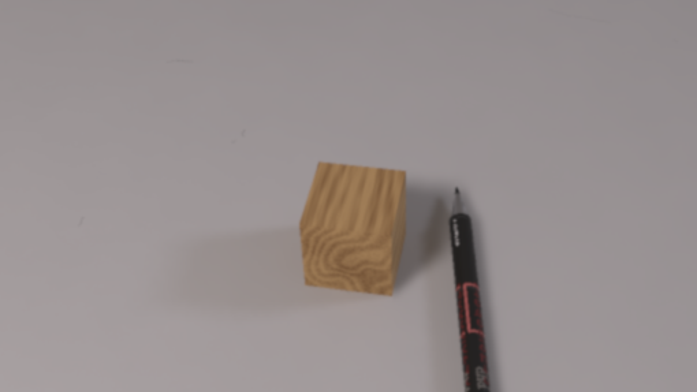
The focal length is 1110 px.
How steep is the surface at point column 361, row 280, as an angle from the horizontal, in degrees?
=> ~90°
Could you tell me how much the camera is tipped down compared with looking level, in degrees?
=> ~44°
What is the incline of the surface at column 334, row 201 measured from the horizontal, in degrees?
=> ~0°
